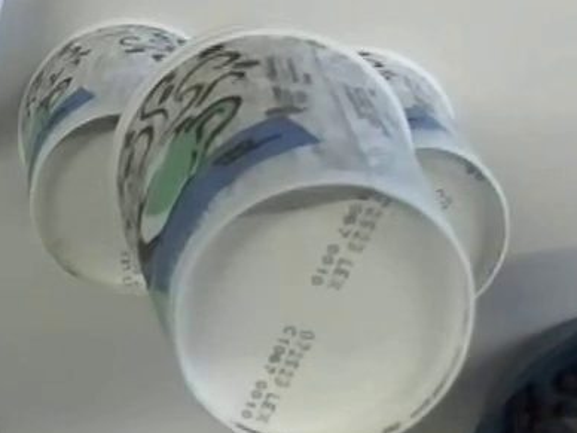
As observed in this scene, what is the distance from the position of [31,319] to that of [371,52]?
0.178 m

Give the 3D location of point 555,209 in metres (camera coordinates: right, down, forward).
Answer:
(0.107, -0.002, 0.485)

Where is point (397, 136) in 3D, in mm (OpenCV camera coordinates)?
(24, -18, 262)

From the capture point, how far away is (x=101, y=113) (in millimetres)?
332

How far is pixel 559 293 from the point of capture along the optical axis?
0.497 metres

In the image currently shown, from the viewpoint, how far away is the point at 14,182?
1.476ft

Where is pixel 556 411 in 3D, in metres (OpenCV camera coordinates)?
(0.116, 0.087, 0.509)

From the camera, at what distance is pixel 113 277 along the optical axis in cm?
35.1

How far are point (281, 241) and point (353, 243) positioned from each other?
14 mm

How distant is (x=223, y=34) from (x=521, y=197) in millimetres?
204

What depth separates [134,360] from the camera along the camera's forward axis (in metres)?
0.478

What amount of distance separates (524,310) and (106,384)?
0.184 meters

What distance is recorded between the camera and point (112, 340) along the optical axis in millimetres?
473

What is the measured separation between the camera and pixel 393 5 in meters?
0.451

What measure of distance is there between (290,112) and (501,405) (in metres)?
0.277

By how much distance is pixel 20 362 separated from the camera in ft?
1.543

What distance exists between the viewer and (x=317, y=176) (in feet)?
0.716
